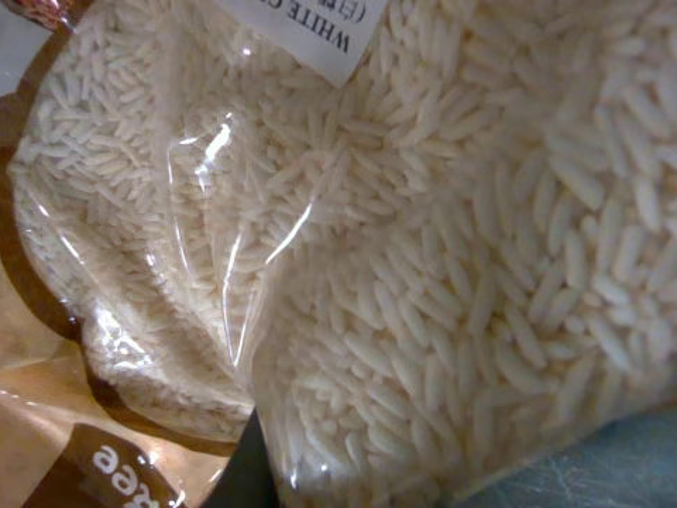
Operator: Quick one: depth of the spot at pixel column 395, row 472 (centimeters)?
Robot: 6.2 centimeters
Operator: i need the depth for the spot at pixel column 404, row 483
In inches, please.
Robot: 2.4 inches
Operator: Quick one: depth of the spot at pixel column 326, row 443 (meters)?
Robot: 0.065 meters
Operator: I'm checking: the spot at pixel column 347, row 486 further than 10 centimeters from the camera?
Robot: no
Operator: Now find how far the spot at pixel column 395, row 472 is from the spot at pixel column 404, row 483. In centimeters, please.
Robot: 0.2 centimeters
